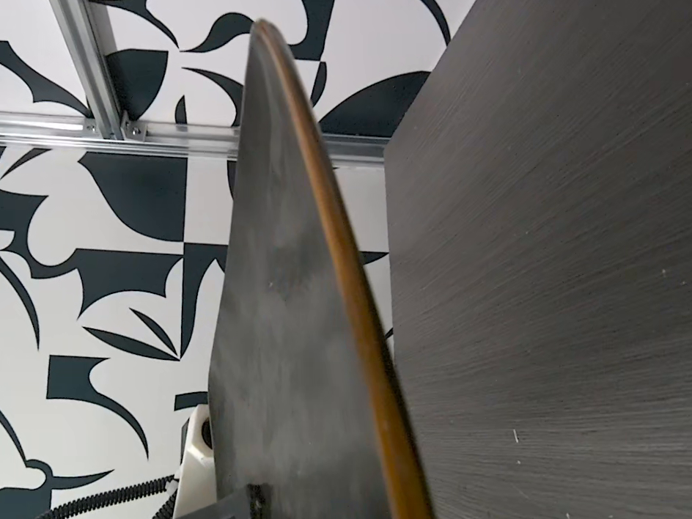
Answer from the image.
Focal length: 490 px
Of the point at (x=97, y=285) and the point at (x=637, y=421), which is a longer way from the camera?
A) the point at (x=637, y=421)
B) the point at (x=97, y=285)
B)
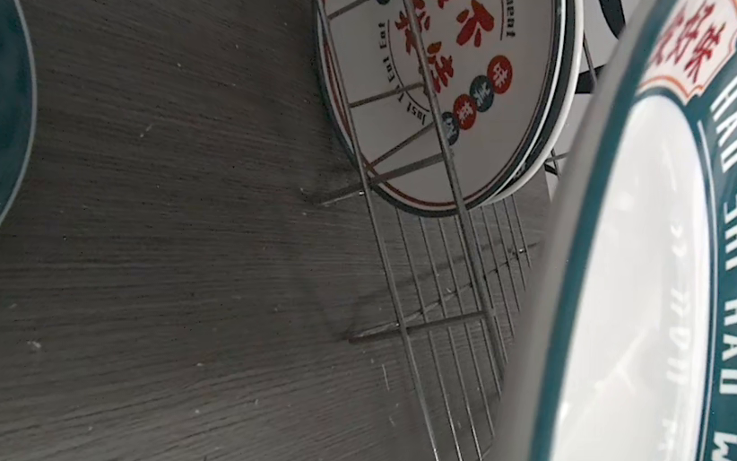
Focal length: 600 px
Of the point at (x=10, y=248) and the point at (x=628, y=63), which is a longer way from the camera?
A) the point at (x=10, y=248)
B) the point at (x=628, y=63)
A)
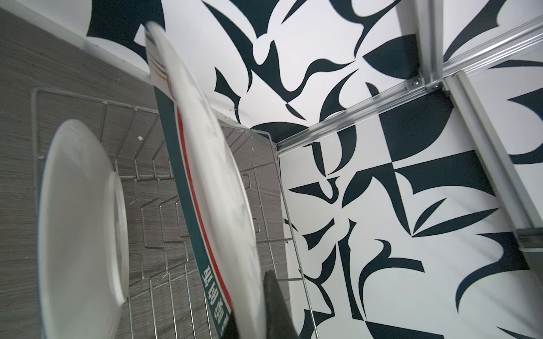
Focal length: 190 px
Of the point at (x=58, y=81) and the point at (x=304, y=158), which is a longer way from the camera?
A) the point at (x=304, y=158)
B) the point at (x=58, y=81)
A)
